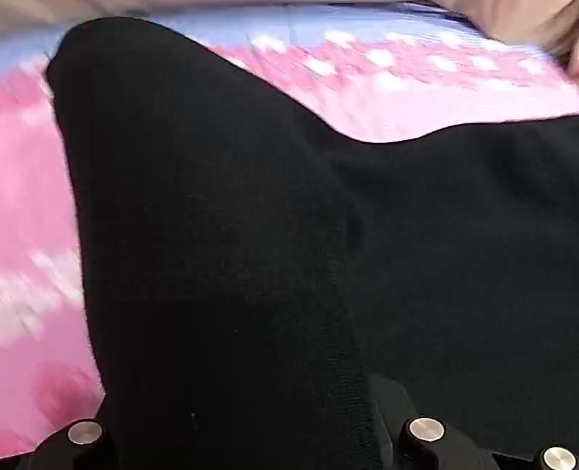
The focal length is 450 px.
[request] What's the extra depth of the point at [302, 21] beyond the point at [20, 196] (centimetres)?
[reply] 25.3 cm.
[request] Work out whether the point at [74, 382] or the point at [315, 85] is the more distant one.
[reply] The point at [315, 85].
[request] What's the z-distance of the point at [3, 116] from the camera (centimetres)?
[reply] 36.3 cm.
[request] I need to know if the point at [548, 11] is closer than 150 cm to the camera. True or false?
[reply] True.
